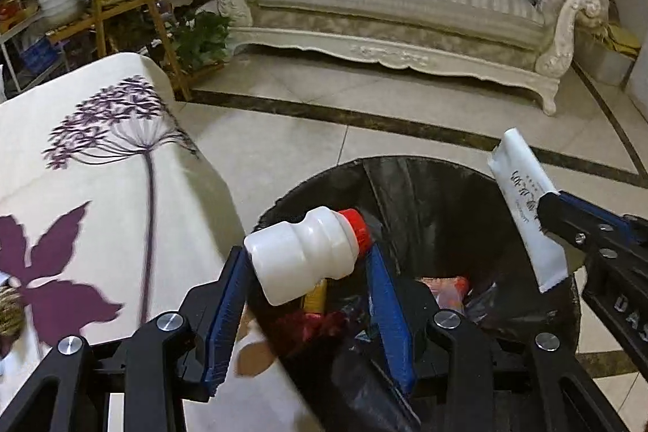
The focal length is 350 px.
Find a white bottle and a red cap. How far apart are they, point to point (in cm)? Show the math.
White bottle: pixel (291, 257), depth: about 10.7 cm
Red cap: pixel (354, 219), depth: about 11.7 cm
Gap in the image plane: about 2.4 cm
Depth gap = 11.7 - 10.7 = 1.0 cm
Distance = sqrt(gap in the image plane^2 + depth gap^2) = sqrt(2.4^2 + 1.0^2) = 2.6 cm
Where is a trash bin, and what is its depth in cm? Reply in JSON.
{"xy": [439, 219], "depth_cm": 33.2}
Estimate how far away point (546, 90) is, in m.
1.322
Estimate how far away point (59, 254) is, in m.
0.163
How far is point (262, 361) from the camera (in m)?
0.130
